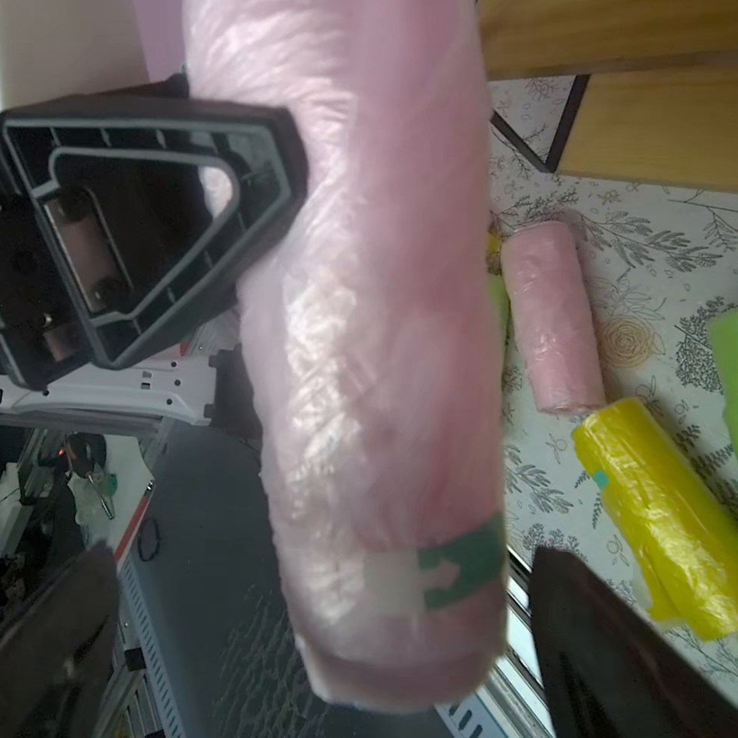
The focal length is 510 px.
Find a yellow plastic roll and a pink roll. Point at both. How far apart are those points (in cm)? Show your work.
Yellow plastic roll: at (710, 582), depth ≈ 29.7 cm
Pink roll: at (537, 255), depth ≈ 41.9 cm
Gap across the image ≈ 19.2 cm
Depth gap = 41.9 − 29.7 = 12.2 cm
Distance = √(gap across the image² + depth gap²) = √(19.2² + 12.2²) = 22.7 cm
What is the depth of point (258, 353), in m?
0.103
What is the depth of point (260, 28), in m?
0.093
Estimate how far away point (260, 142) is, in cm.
8.8
